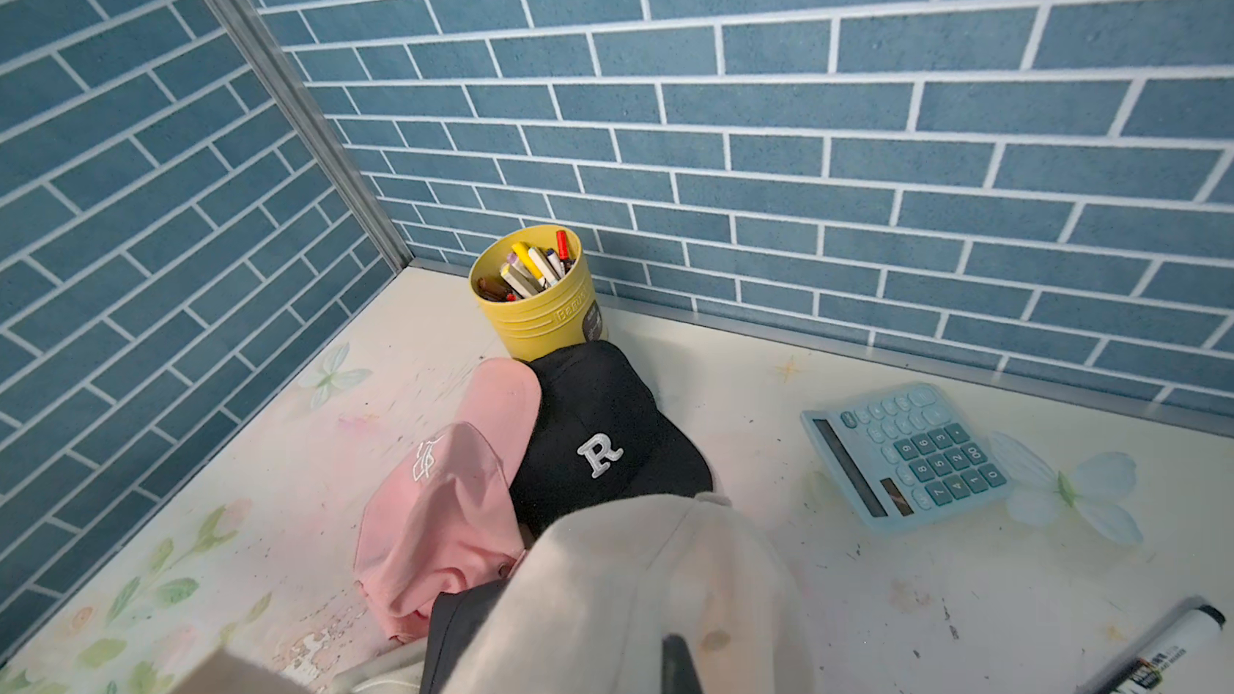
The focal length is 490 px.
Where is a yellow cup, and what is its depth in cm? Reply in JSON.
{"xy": [542, 323], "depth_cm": 48.0}
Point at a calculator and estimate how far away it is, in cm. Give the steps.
Pixel: (913, 470)
Edge pixels: (888, 390), (928, 523)
Apparent size = √((928 − 888)² + (523 − 390)²) = 139 px
True size ≈ 12.5 cm
Depth = focal length × true size ÷ apparent size = 490 × 12.5 ÷ 139 = 44.1 cm
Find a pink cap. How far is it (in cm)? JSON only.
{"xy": [440, 533], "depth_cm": 41.2}
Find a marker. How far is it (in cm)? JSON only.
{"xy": [1196, 628], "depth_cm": 34.0}
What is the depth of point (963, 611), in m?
0.379
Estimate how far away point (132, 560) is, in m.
0.581
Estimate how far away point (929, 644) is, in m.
0.371
